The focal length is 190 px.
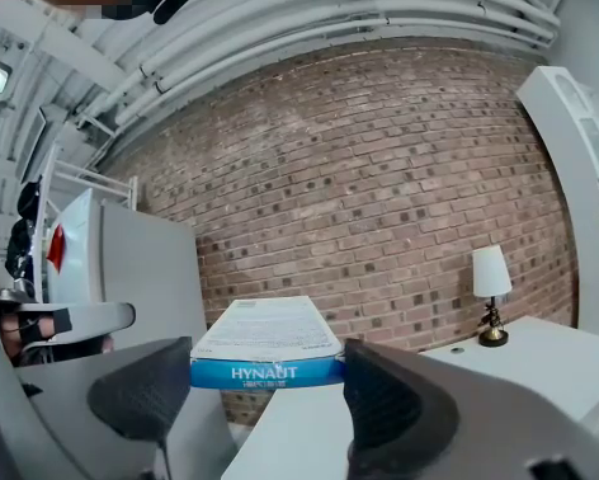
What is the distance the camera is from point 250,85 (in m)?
1.001

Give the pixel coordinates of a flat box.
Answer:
[269,352]

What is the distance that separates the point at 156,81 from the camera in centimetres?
81.3

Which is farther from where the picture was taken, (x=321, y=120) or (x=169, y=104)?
(x=169, y=104)

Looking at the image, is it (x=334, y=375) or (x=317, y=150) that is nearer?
(x=334, y=375)

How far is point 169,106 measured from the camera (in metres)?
1.076

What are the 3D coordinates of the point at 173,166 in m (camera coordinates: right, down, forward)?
(-0.806, -0.483, 1.027)

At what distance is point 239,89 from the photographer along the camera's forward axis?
39.86 inches

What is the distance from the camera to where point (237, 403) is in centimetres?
79.8

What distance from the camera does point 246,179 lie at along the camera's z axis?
923 mm

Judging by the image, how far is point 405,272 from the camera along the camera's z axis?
0.761 m

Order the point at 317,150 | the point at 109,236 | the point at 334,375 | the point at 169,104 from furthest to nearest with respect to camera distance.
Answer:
the point at 169,104, the point at 317,150, the point at 109,236, the point at 334,375

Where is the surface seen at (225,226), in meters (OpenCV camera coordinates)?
(-0.374, -0.068, 0.915)

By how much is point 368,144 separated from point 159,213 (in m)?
1.258

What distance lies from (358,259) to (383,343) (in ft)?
1.236

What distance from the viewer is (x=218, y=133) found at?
991 mm

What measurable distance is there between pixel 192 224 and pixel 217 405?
974mm

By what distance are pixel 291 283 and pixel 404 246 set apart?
0.508m
